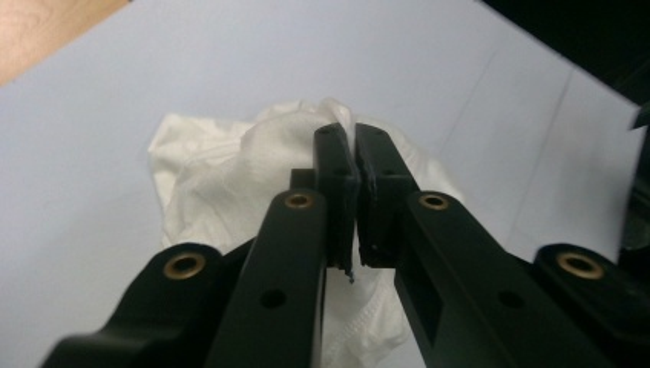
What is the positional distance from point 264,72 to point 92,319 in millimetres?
223

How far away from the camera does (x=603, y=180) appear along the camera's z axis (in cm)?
35.3

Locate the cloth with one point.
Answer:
(230, 167)

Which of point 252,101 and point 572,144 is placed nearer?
point 252,101

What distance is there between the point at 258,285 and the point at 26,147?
26.4cm

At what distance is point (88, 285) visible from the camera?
8.21 inches

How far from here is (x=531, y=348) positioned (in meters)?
0.046

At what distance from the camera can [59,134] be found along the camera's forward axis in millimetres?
237

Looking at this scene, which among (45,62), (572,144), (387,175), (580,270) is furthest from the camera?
(572,144)

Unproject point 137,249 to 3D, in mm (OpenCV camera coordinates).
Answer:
(-127, 44, 223)

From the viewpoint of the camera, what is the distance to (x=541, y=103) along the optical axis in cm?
37.1

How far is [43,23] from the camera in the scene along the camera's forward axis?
10.45 inches

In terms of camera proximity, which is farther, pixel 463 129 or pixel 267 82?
pixel 463 129

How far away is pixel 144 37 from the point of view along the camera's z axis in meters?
0.281

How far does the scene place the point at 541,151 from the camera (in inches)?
13.63

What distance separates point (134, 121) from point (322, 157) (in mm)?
217

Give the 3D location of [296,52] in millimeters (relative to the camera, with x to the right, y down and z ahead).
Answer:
(-27, -124, 312)

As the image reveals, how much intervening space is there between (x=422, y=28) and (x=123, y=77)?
0.300m
